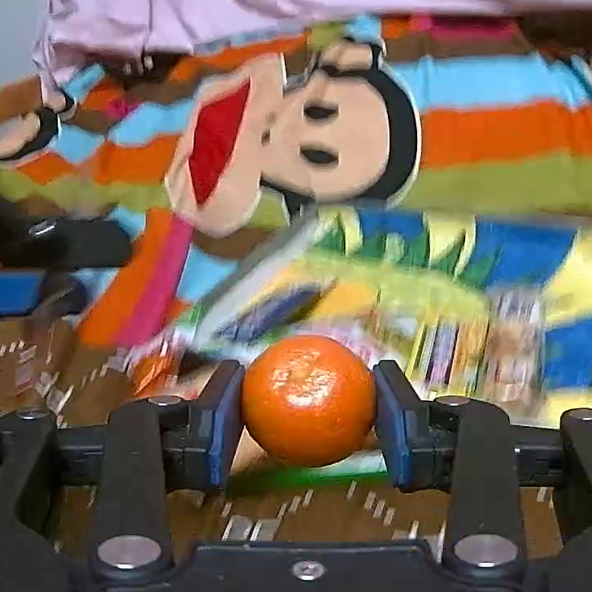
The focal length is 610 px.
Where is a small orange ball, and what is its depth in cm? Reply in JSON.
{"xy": [308, 393], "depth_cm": 11.8}
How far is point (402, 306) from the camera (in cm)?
50.0
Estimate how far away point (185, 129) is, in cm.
70.3
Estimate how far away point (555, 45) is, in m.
0.763
